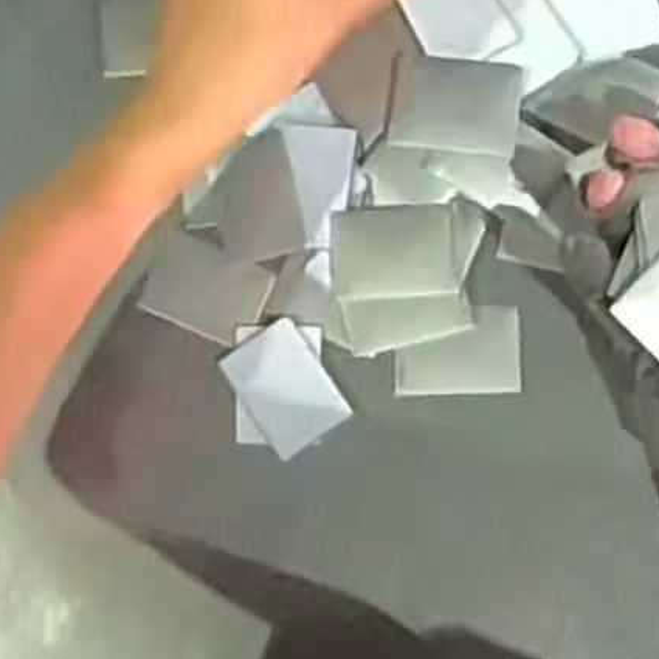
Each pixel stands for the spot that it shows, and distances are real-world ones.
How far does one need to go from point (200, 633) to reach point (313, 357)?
0.400 ft

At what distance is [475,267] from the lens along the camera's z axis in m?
0.461

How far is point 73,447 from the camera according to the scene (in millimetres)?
479

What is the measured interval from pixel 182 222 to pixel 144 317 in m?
0.041

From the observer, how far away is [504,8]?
0.459m

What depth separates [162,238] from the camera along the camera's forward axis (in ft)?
1.547

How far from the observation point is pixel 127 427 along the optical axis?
18.75 inches

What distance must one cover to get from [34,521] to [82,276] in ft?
0.487

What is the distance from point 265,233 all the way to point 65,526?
0.147m

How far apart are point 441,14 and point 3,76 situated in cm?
18.3

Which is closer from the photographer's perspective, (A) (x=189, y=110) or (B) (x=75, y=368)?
(A) (x=189, y=110)

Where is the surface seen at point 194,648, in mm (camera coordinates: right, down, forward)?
(-55, 129, 466)

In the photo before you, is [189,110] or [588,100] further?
[588,100]

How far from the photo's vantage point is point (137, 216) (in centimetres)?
37.8

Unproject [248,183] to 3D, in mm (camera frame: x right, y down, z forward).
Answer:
(-32, -58, 466)

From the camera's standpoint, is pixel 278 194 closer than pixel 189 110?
No

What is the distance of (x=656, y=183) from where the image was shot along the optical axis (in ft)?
1.379

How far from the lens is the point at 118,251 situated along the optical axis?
38.1cm

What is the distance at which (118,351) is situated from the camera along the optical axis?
1.562 ft

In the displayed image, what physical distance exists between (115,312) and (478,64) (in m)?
0.173

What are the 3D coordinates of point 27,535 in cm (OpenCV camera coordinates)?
(-12.5, 8.5, 47.7)
